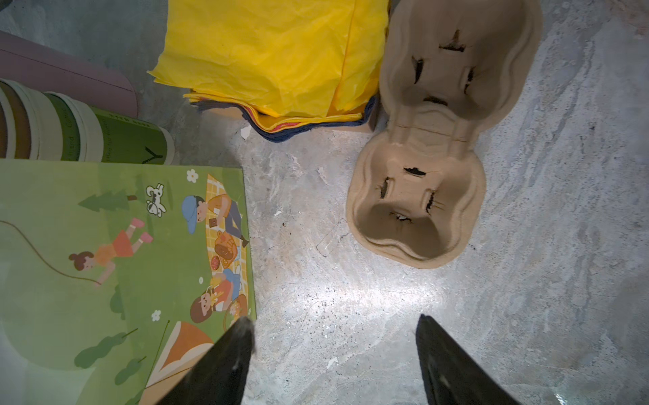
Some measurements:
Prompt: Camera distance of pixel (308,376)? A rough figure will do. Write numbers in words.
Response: three hundred twenty millimetres

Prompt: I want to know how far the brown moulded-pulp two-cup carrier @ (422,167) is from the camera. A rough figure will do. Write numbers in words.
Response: two hundred seventeen millimetres

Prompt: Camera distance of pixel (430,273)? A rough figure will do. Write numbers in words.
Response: two hundred sixty-eight millimetres

